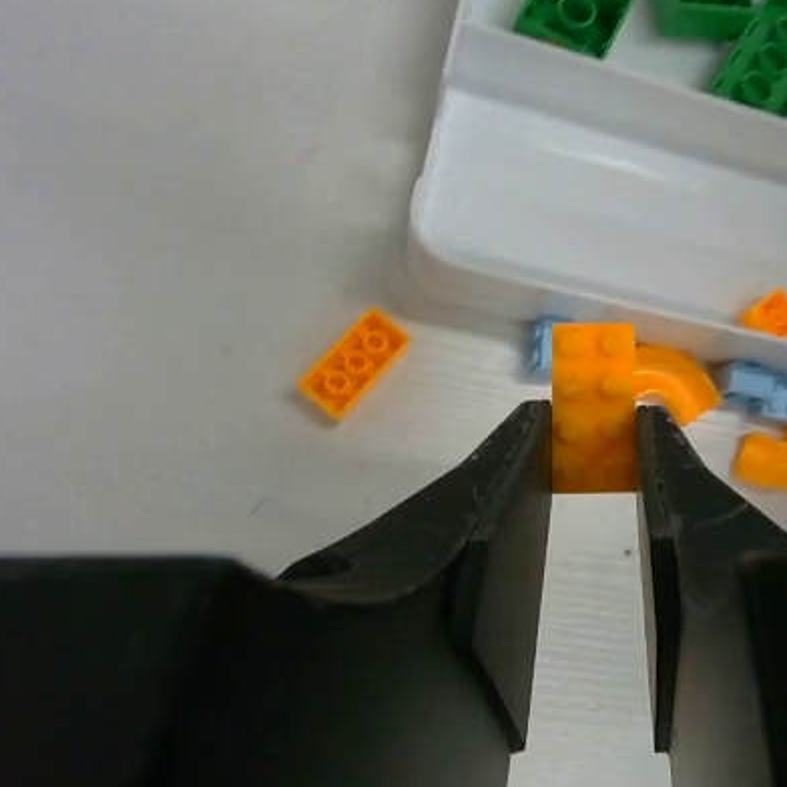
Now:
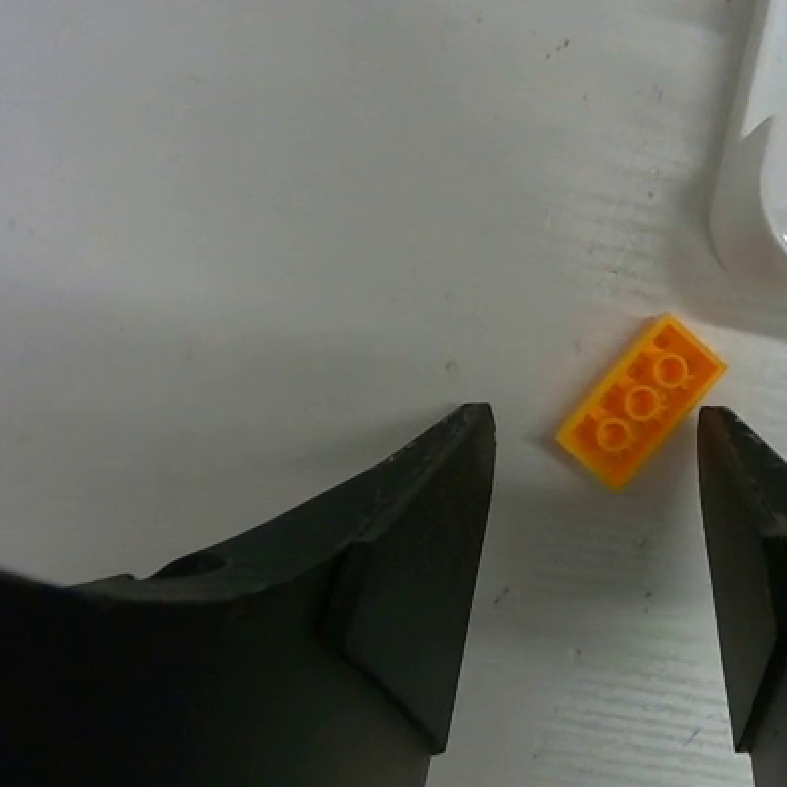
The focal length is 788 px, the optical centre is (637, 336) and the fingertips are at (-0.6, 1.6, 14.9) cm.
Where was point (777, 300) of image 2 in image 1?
[449, 301]
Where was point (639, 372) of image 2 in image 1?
[354, 344]
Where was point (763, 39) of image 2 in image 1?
[429, 145]
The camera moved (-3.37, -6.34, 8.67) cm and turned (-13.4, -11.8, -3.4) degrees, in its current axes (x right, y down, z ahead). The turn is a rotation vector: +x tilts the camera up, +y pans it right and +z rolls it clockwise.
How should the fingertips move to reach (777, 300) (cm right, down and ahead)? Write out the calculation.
Same point in image 1: (449, 301)
Lens distortion: small
Corrected for the turn = (449, 301) rotated by (13.4, 11.8, 3.4) degrees = (619, 107)
Shift in y = 107 - 300 = -193 px
Pixels from centre = 107 - 336 = -229 px
Depth = (focal length * move down - pixels from centre * move ahead) / shift = (788 * (-6.34) - (-229) * 8.67) / (-193) = (-4995.92 - (-1985.43)) / (-193) = -3010.49 / (-193) = 15.6 cm
Right of the camera = (x - centre x) * depth / focal length = (777 - 637) * 15.6 / 788 = 2.8 cm
Down from the camera = (y - centre y) * depth / focal length = (300 - 336) * 15.6 / 788 = -0.7 cm
Offset = (right, down, depth) - fingertips = (2.8, -0.7, 15.6) - (-0.6, 1.6, 14.9) = (3.4, -2.3, 0.7) cm
Between the fingers? no
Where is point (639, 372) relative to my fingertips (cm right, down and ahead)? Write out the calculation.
Same point in image 1: (354, 344)
Lens distortion: small
Corrected for the turn = (354, 344) rotated by (13.4, 11.8, 3.4) degrees = (528, 149)
Shift in y = 149 - 372 = -223 px
Pixels from centre = 149 - 336 = -187 px
Depth = (focal length * move down - pixels from centre * move ahead) / shift = (788 * (-6.34) - (-187) * 8.67) / (-223) = (-4995.92 - (-1621.29)) / (-223) = -3374.63 / (-223) = 15.1 cm
Right of the camera = (x - centre x) * depth / focal length = (639 - 637) * 15.1 / 788 = 0.0 cm
Down from the camera = (y - centre y) * depth / focal length = (372 - 336) * 15.1 / 788 = 0.7 cm
Offset = (right, down, depth) - fingertips = (0.0, 0.7, 15.1) - (-0.6, 1.6, 14.9) = (0.6, -0.9, 0.2) cm
Between the fingers? maybe
